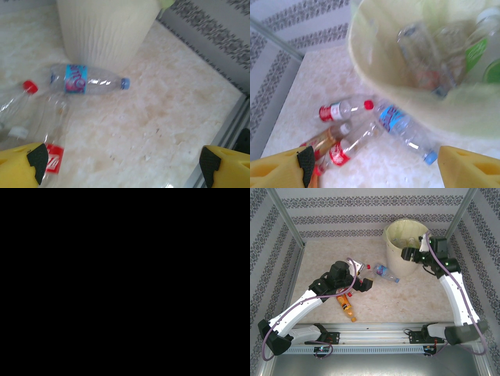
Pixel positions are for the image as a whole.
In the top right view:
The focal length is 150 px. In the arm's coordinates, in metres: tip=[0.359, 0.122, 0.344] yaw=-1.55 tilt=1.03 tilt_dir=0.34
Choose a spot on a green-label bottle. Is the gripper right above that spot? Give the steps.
Green-label bottle: pixel (476, 50)
Spot straight below the gripper: (441, 172)
Gap right in the image ≈ 0.102 m
Gap up in the image ≈ 0.151 m
Image right, in the arm's axes = (cos(yaw), sin(yaw)) = (cos(-1.55), sin(-1.55)) = (0.021, -1.000)
Image up, in the arm's axes = (-sin(yaw), cos(yaw)) = (1.000, 0.021)
Move = gap right × image right + gap up × image up = 0.102 × (0.021, -1.000) + 0.151 × (1.000, 0.021) = (0.153, -0.099) m
Goal = tip + move = (0.359, 0.122) + (0.153, -0.099) = (0.512, 0.023) m
Distance to move = √(0.153² + (-0.099)²) = 0.182 m
Lined up (within 0.02 m)? 0.182 ≥ 0.02, so no
